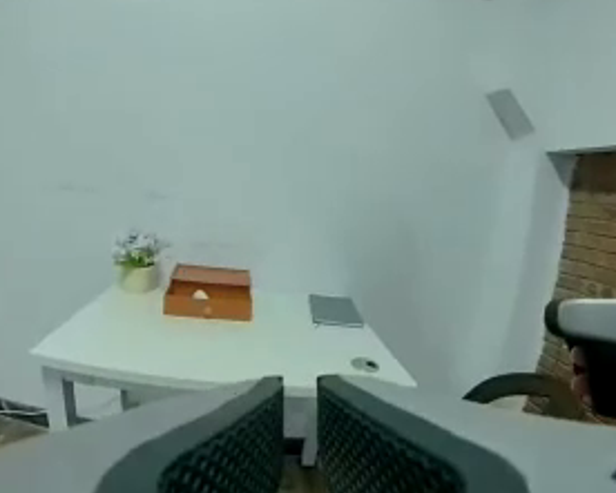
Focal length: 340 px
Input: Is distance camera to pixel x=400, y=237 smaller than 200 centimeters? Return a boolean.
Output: True
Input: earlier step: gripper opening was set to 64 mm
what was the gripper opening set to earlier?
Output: 64 mm
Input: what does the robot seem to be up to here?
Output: approaching items on a table
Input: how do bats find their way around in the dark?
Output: most of them use echolocation, making sounds and listening for the echoes.
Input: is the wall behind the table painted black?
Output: no, it's pale
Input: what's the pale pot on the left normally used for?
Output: holding flowers or a plant
